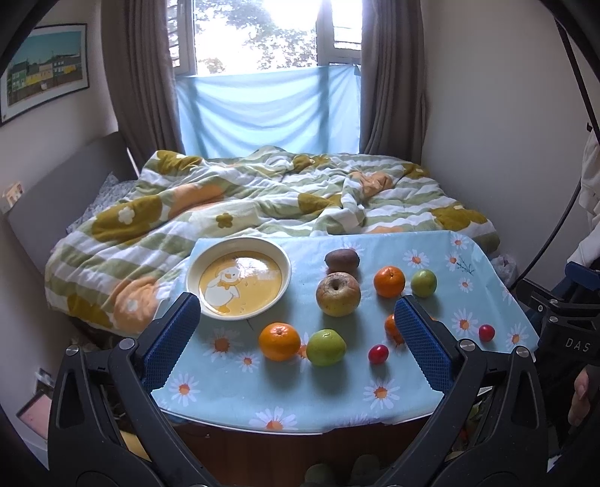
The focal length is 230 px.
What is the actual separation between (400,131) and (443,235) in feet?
3.985

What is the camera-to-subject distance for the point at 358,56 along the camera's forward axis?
1243 millimetres

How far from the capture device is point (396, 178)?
1.131 metres

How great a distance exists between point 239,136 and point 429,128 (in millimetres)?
1326

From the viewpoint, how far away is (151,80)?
3.286 feet

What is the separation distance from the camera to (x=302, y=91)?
1397mm

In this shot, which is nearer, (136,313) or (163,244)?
(136,313)

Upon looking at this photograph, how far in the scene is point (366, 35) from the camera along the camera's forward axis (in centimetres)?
101.0

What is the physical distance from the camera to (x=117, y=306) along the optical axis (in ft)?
1.883

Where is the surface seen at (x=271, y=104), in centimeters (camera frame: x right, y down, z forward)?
(-18.8, -87.0, 143.5)

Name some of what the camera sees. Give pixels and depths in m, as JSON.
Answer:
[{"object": "yellow duck plate", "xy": [195, 279], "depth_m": 0.412}]

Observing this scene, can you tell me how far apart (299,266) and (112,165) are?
145.8 centimetres

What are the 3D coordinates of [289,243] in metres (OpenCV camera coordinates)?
(-0.020, 0.031, 0.514)

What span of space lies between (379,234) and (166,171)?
103.2cm

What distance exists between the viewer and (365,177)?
107.9 cm

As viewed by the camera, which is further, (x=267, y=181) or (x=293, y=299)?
(x=267, y=181)

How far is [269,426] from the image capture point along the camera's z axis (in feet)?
0.716

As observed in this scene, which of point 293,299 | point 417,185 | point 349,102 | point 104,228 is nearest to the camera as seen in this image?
point 293,299
